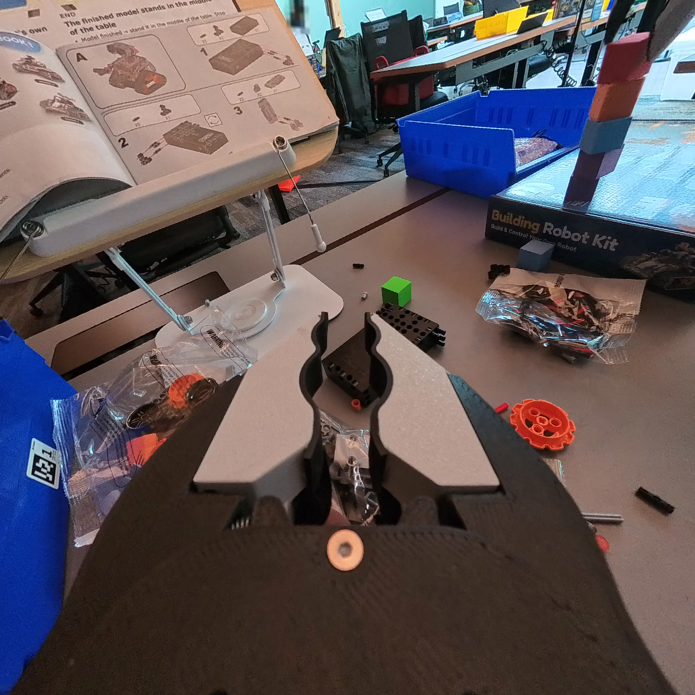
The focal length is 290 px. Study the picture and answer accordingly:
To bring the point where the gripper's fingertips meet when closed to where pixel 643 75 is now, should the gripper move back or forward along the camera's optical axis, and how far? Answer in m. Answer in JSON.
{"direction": "forward", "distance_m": 0.086}

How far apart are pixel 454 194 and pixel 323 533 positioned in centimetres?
60.0

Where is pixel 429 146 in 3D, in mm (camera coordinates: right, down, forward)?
(151, -370, 538)

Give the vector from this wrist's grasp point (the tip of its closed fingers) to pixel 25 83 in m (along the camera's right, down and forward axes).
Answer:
(-0.217, -0.162, 0.045)

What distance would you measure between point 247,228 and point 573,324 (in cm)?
279.1

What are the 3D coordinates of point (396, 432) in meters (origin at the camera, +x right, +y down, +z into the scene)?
(0.012, 0.022, 0.075)

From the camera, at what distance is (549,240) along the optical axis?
1.118 ft

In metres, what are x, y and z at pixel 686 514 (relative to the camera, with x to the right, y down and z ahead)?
(0.196, 0.097, 0.169)

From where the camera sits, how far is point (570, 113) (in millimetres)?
491

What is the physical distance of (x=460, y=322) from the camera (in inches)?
12.12

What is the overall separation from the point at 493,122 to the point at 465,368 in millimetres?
631

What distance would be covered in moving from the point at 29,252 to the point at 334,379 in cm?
25.2

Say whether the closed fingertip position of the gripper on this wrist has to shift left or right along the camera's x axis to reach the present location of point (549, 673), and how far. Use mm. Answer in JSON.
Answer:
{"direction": "right", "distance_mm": 26}

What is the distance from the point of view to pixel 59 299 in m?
2.249

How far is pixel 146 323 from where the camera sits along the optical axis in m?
0.430

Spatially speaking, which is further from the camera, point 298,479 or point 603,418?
point 603,418

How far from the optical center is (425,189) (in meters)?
0.572

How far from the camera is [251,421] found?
7.8cm

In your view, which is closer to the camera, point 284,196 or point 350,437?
point 350,437

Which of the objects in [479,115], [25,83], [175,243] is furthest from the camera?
[175,243]

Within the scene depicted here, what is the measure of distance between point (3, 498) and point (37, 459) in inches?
2.08

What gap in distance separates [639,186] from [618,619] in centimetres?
43.8

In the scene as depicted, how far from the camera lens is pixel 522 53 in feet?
6.466

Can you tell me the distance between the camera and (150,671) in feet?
0.124

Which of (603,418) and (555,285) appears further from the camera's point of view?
(555,285)

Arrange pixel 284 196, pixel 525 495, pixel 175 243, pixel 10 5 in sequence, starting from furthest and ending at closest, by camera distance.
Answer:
pixel 284 196, pixel 175 243, pixel 10 5, pixel 525 495

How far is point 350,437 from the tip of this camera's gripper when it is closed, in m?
0.097
